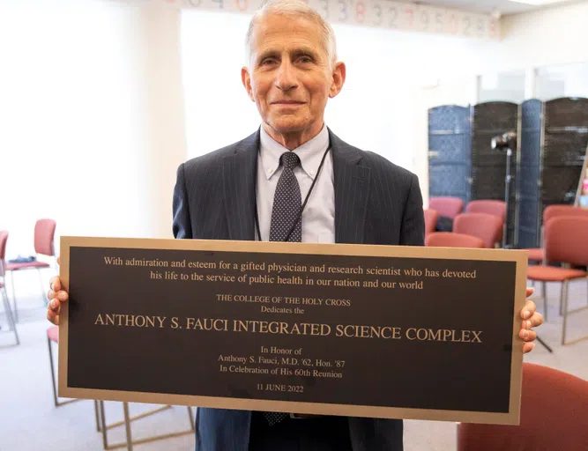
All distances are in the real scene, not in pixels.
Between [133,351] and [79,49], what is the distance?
228 inches

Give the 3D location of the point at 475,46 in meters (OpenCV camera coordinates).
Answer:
(3.07, -3.03, 8.98)

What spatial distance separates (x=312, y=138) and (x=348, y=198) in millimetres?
199

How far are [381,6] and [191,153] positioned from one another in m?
3.22

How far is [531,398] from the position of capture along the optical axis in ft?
4.80

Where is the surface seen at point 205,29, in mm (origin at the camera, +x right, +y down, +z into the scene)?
(-1152, -2563, 6941)

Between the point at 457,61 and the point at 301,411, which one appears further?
the point at 457,61

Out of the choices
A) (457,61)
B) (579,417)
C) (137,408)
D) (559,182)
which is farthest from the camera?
(457,61)

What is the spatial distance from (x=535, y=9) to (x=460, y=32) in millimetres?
1332

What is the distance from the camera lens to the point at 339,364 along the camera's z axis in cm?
114

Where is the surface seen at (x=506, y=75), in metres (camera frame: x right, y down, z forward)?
(3.47, -2.46, 8.68)

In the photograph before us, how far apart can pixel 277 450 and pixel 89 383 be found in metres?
0.48

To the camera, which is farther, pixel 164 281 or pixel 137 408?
pixel 137 408

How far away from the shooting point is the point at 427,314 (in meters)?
1.12

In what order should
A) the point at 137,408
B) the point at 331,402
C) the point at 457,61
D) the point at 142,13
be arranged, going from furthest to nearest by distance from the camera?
the point at 457,61 > the point at 142,13 > the point at 137,408 > the point at 331,402

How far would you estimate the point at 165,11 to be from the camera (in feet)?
18.1

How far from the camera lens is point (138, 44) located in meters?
5.50

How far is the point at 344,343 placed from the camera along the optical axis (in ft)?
3.72

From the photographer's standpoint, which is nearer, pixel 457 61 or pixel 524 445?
pixel 524 445

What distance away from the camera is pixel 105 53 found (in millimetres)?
5785

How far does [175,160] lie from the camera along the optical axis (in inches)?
228

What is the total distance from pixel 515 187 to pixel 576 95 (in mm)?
1539

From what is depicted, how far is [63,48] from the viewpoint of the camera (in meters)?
6.13
